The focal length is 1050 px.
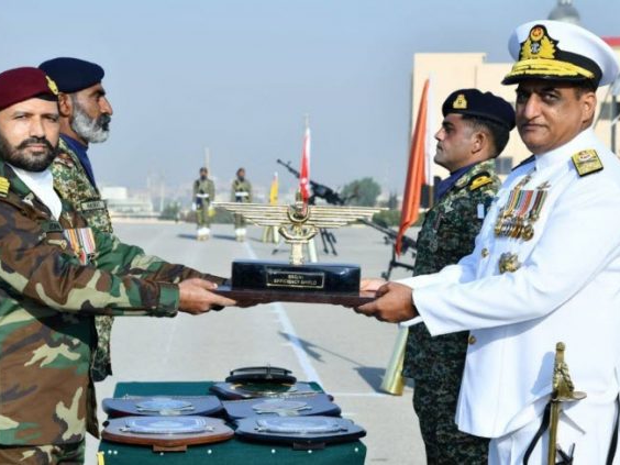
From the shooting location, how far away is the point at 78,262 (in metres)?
3.20

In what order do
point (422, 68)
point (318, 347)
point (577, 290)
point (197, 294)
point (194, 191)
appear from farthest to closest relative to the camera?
point (422, 68) → point (194, 191) → point (318, 347) → point (197, 294) → point (577, 290)

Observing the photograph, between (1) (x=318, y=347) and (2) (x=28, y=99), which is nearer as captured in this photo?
(2) (x=28, y=99)

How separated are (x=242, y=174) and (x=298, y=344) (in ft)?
53.9

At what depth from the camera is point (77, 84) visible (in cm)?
491

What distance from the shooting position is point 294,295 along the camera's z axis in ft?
11.4

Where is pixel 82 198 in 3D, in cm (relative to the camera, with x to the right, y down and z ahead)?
(-100, -15, 464)

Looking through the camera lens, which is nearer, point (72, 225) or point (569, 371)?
point (569, 371)

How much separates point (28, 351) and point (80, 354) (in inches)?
7.9

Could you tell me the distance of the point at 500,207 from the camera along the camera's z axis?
126 inches

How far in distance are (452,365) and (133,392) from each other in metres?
1.32

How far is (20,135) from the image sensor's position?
314 cm

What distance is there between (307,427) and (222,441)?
29cm

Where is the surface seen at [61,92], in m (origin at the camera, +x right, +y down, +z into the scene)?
(-1.17, -0.66, 4.94)

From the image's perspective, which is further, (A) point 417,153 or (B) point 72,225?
(A) point 417,153

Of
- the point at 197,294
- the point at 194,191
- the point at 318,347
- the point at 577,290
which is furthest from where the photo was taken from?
the point at 194,191

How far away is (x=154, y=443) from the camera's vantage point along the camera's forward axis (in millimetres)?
3409

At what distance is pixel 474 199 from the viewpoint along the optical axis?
4337 mm

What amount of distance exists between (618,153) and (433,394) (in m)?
39.3

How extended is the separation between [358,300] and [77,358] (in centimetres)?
93

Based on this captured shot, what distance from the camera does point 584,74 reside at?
2.95 metres

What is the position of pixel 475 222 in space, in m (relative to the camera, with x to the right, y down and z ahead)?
(0.67, -0.04, 4.30)

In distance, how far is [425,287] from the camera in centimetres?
327
